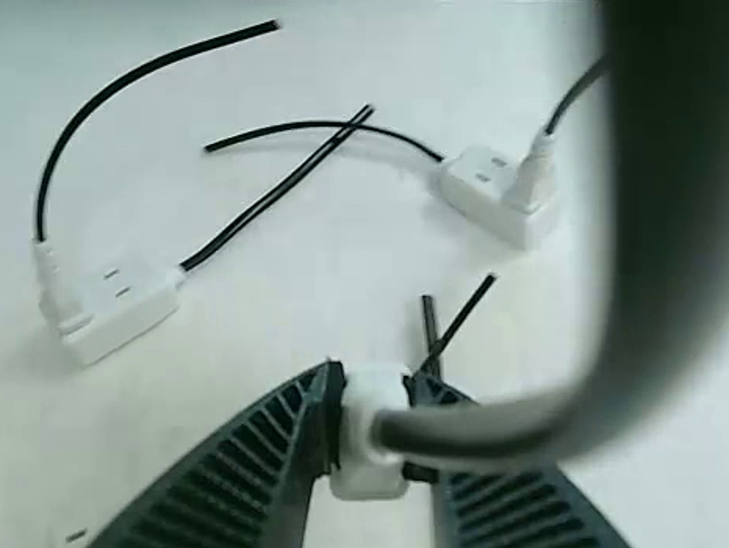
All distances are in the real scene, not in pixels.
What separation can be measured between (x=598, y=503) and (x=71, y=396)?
0.676 feet

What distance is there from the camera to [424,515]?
0.245 metres

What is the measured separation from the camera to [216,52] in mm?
409

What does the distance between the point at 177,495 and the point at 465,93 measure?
12.07 inches

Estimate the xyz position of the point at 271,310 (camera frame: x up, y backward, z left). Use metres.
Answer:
(-0.016, -0.302, 0.039)

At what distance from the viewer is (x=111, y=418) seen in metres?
0.283

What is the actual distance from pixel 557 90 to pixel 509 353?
156mm

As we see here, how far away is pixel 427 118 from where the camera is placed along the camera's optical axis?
357 millimetres

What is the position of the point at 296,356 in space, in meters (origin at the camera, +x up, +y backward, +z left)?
(-0.033, -0.287, 0.027)

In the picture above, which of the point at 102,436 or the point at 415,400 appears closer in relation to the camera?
the point at 415,400

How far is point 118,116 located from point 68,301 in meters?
0.136

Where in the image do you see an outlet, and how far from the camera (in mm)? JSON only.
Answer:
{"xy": [493, 188], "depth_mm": 304}

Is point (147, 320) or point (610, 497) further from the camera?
point (147, 320)

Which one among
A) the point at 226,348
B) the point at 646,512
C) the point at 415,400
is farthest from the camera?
the point at 226,348

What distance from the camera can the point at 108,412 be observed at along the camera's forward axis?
0.284m

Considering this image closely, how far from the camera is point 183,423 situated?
277 millimetres

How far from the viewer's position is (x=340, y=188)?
33.7 cm

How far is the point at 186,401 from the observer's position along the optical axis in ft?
0.927

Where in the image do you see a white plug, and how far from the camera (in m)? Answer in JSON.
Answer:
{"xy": [363, 448], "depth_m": 0.124}
